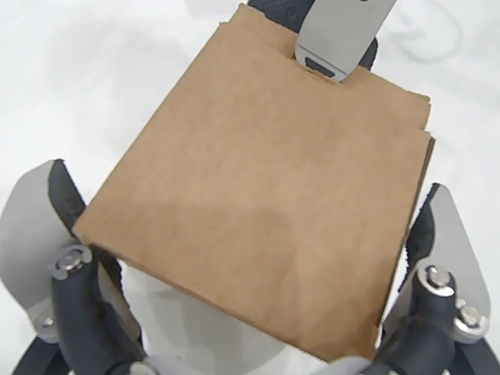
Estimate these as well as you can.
For a 3 centimetres opening, is the carton narrow enough? -> Nope.
What's the distance to the carton from the camera position? Roughly is fine. Spell it out. -> Nine centimetres.
